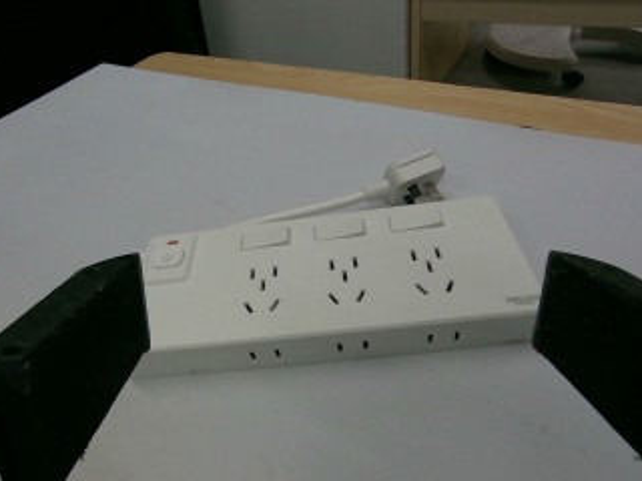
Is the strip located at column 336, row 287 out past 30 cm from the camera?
No.
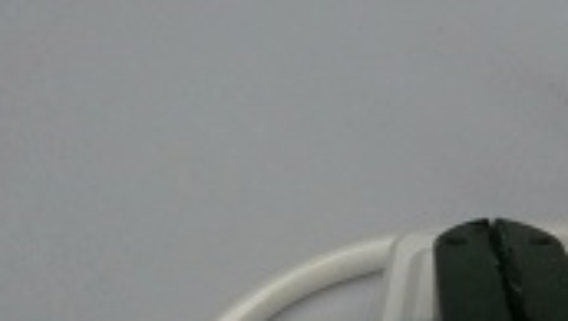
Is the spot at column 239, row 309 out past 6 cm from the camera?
Yes.
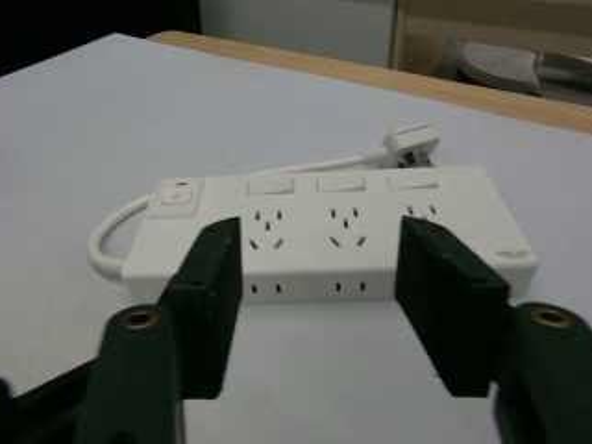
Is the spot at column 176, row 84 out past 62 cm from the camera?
No.
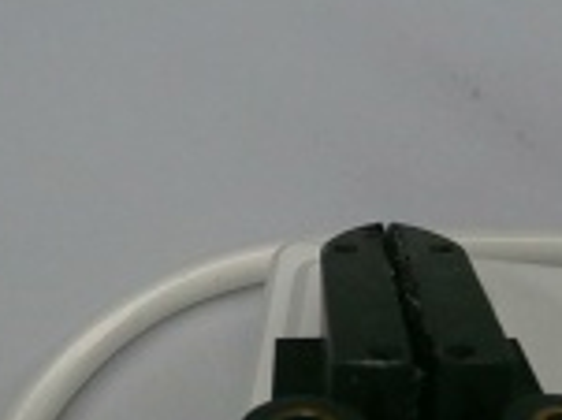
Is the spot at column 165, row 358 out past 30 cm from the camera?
No.
